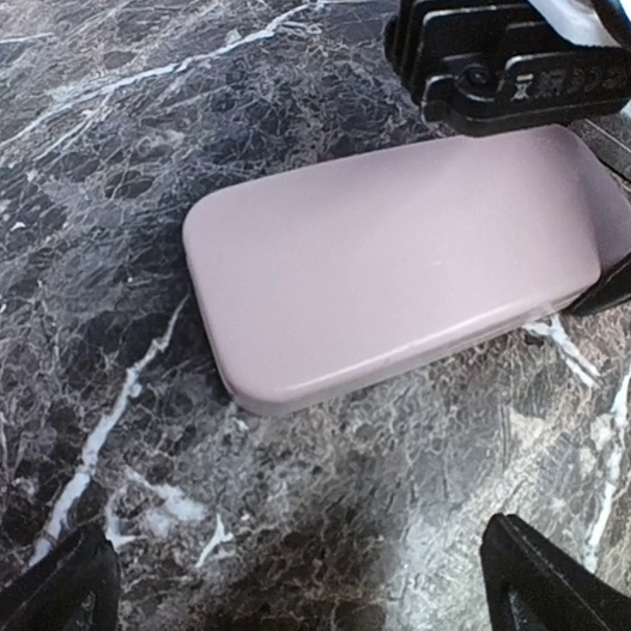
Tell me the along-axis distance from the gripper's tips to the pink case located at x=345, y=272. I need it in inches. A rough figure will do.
Along the tool axis, the pink case located at x=345, y=272 sits beyond the tool tip by 3 in.
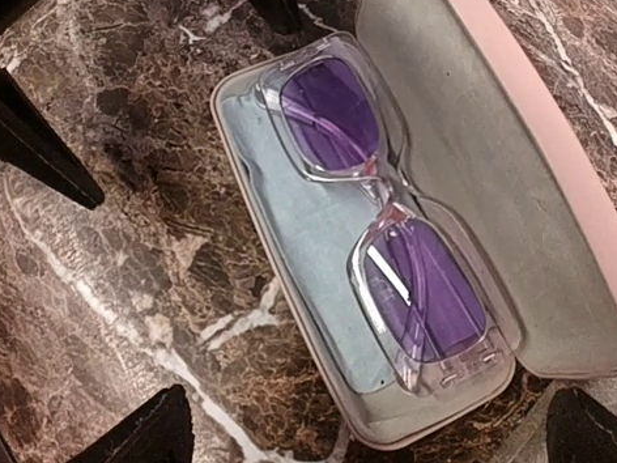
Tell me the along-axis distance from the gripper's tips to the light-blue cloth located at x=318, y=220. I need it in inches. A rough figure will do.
Along the tool axis, the light-blue cloth located at x=318, y=220 sits beyond the tool tip by 4 in.
